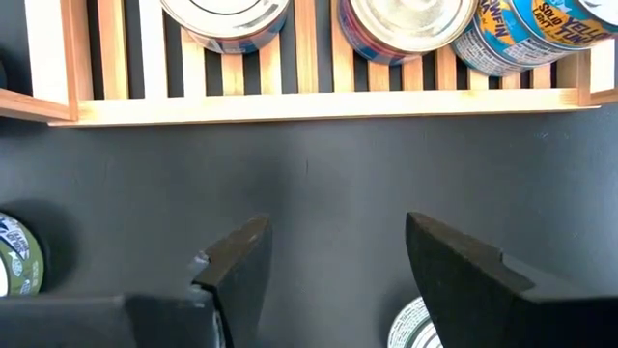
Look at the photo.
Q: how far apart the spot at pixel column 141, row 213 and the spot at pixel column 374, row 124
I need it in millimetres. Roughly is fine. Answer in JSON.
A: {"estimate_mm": 189}
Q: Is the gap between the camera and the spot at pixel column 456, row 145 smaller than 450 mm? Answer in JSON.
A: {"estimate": true}
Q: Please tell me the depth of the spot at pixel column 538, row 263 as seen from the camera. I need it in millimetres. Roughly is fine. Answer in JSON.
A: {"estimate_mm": 259}
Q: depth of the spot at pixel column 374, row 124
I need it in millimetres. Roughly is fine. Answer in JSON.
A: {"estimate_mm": 242}
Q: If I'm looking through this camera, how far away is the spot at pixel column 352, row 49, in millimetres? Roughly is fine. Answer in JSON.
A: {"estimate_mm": 233}
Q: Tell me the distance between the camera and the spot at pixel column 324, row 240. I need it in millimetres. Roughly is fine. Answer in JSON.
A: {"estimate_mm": 242}
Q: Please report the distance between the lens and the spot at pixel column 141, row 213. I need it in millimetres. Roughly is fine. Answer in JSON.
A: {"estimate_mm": 230}
